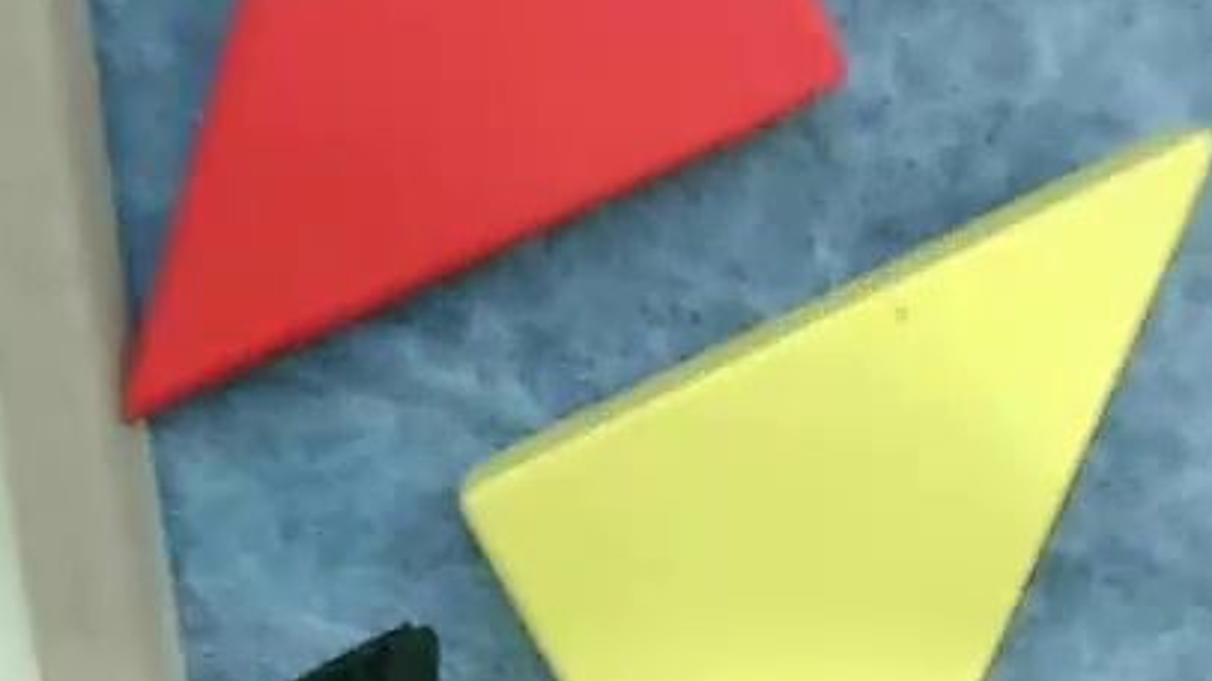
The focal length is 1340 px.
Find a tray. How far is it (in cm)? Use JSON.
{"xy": [16, 147], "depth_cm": 11.2}
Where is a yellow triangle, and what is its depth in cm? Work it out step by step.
Pixel: (849, 566)
Edges: (576, 415), (1013, 610)
Span in the image = √((1013 - 576)² + (610 - 415)²) = 479 px
Real span ≈ 4.1 cm
Distance = focal length × real span / span in the image = 1340 × 4.1 / 479 = 11.5 cm
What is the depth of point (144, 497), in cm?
12.3
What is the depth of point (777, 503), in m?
0.11
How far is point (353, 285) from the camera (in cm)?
11.3
